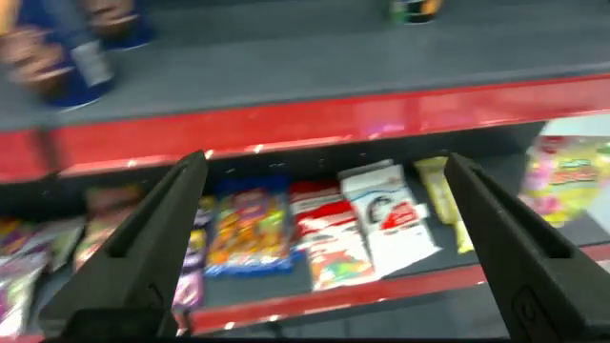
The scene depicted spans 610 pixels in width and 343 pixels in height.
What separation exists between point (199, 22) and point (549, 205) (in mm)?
734

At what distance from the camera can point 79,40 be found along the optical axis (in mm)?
266

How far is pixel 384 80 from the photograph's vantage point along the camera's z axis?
30.2 cm

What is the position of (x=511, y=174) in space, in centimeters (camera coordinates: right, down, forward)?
(51.8, -0.8, 77.3)

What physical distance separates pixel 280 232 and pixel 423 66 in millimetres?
428

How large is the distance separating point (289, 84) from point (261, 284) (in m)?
0.416

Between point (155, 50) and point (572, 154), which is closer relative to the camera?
point (155, 50)

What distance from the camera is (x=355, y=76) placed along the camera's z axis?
310 mm

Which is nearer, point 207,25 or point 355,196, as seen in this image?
point 207,25

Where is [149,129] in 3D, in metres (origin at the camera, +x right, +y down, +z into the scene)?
(-0.135, -0.043, 0.272)

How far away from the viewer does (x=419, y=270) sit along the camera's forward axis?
61.2 centimetres

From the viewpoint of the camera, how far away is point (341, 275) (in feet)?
1.954

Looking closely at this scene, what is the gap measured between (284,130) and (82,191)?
655mm

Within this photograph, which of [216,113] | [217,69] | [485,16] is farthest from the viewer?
[485,16]

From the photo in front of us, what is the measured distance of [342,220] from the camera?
63.7 centimetres

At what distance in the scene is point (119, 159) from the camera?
275mm

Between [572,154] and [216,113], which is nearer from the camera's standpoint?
[216,113]

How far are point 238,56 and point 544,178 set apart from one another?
2.027ft

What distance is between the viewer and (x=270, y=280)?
595 millimetres

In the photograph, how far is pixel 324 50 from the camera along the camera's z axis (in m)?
0.361

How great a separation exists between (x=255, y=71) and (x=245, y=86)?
0.107 feet

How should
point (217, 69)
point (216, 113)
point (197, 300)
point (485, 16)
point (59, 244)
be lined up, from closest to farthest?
point (216, 113), point (217, 69), point (485, 16), point (197, 300), point (59, 244)

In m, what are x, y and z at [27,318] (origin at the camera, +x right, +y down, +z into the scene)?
(-0.509, 0.259, 0.576)
